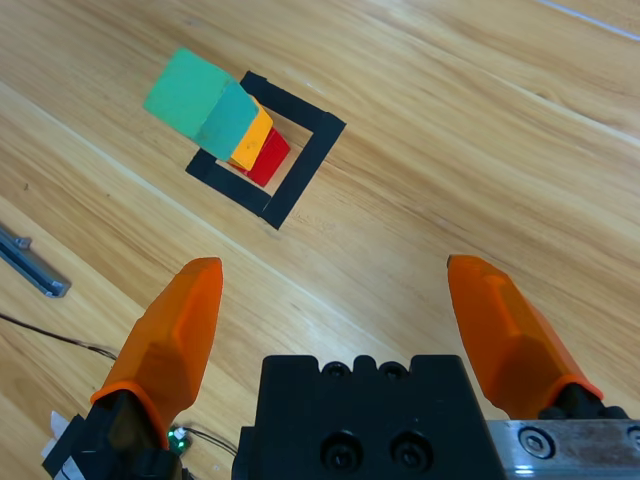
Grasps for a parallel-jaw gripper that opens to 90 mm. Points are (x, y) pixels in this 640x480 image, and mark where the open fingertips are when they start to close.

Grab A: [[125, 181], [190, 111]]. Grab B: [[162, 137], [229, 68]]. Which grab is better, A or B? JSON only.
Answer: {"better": "B", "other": "finger_hits_object"}

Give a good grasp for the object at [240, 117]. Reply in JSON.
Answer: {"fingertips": [[181, 157], [240, 73]]}

